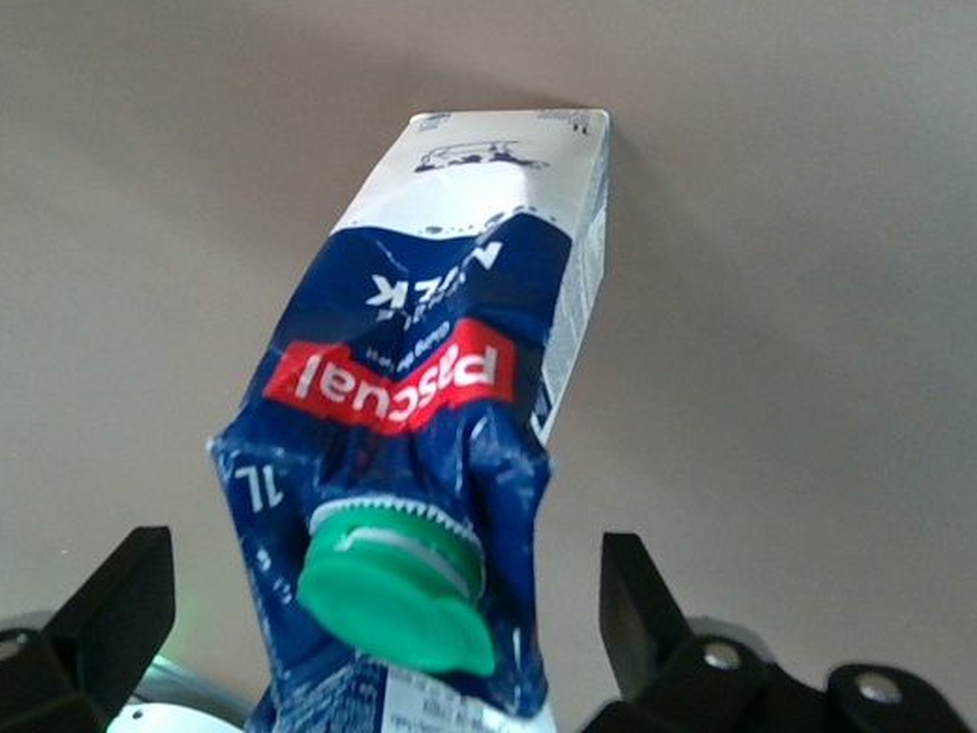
Let's figure out how wide the green cap is. Give it in meters. No need to be exact. Just the number.

0.03

